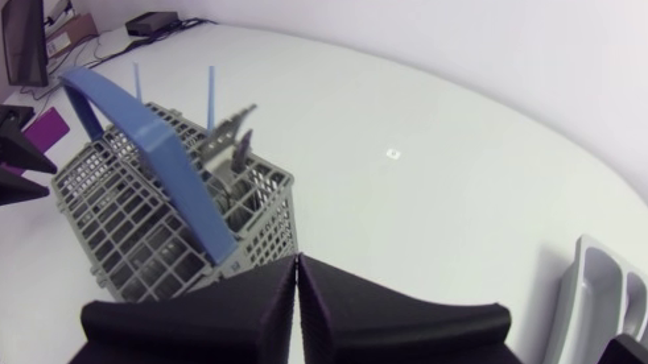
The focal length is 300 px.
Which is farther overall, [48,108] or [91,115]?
[48,108]

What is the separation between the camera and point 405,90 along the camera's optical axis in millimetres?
510

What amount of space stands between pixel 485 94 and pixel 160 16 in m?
1.006

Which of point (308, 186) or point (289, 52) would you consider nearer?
point (308, 186)

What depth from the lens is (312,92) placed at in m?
0.503

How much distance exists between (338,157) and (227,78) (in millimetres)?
316

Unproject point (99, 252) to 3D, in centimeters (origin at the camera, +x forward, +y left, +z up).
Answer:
(15.6, 15.0, -4.8)

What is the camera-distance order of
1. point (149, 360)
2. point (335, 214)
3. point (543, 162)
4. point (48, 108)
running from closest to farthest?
point (149, 360) < point (335, 214) < point (543, 162) < point (48, 108)

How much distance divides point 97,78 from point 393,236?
304mm

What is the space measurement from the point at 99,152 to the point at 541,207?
53.9 cm

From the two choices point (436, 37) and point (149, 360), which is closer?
point (149, 360)

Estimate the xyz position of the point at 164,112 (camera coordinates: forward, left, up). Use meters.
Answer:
(0.275, 0.165, 0.073)

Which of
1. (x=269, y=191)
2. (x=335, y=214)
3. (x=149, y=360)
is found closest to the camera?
(x=149, y=360)

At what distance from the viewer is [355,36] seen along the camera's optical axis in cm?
61.4

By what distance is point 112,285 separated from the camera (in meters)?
0.140

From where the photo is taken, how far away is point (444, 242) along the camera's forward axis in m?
0.309

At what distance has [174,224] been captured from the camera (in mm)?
184

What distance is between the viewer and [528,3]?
1.157 feet

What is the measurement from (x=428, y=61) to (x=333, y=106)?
250mm

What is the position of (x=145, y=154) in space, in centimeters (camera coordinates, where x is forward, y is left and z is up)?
(10.5, 7.1, 1.1)

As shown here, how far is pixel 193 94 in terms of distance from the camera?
1.704ft

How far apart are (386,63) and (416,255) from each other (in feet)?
1.395

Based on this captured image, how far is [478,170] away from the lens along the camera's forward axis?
1.244ft
